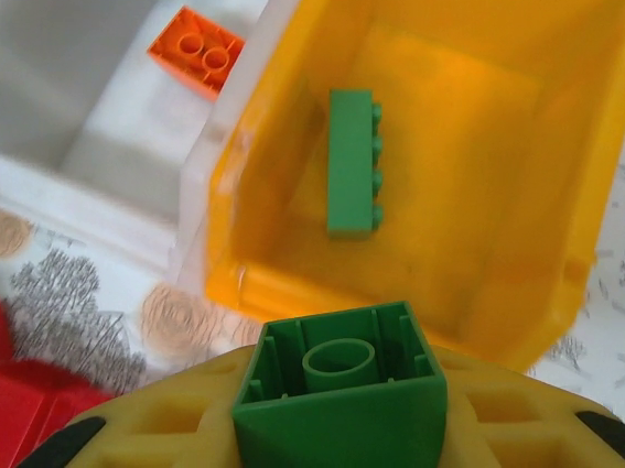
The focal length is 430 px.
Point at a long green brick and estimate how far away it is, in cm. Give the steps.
Pixel: (352, 160)
Edge pixels: (354, 90), (354, 234)
Apparent span = 234 - 90 = 144 px
True span ≈ 6.4 cm
Distance from the camera = focal length × true span / apparent span = 430 × 6.4 / 144 = 19.1 cm
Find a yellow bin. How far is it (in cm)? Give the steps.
Pixel: (594, 226)
Edge pixels: (225, 82), (613, 176)
Apparent span = √((613 - 225)² + (176 - 82)²) = 399 px
True span ≈ 13.2 cm
Distance from the camera = focal length × true span / apparent span = 430 × 13.2 / 399 = 14.2 cm
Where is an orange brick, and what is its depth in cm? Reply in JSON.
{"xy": [197, 46], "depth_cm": 21.8}
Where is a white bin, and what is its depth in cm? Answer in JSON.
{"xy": [109, 127], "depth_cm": 22.8}
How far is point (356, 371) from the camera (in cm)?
7.8
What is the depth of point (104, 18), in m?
0.213
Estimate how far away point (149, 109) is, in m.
0.230
